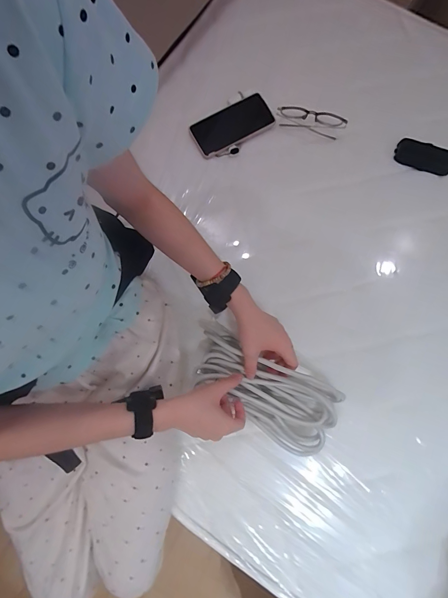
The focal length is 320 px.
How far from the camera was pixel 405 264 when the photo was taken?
605mm

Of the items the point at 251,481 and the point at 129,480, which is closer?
the point at 129,480

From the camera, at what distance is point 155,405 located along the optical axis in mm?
397

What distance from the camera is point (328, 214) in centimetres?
60.5

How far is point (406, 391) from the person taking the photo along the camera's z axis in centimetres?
53.8

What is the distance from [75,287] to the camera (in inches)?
9.76

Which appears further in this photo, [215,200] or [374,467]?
[215,200]

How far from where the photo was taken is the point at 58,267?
223mm

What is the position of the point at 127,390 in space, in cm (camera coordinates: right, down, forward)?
(-14.2, 13.5, 46.9)

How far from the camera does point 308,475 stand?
1.685ft

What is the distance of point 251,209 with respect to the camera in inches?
24.20

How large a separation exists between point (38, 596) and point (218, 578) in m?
0.620

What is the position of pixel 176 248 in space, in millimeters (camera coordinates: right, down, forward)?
(-60, -64, 404)

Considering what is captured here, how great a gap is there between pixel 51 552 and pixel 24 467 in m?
0.140

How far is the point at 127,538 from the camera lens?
1.507 ft

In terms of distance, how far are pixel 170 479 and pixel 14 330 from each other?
37.0 cm

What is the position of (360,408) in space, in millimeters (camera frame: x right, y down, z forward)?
(229, 184, 533)

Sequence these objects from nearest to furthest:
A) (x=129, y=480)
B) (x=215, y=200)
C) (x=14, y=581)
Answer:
(x=129, y=480)
(x=215, y=200)
(x=14, y=581)

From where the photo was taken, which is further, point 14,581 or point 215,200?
point 14,581

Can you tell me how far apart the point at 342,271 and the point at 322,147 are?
269 millimetres

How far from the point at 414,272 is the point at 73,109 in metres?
0.622

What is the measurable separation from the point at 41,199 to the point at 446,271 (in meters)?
0.687

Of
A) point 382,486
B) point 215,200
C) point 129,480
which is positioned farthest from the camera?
point 215,200
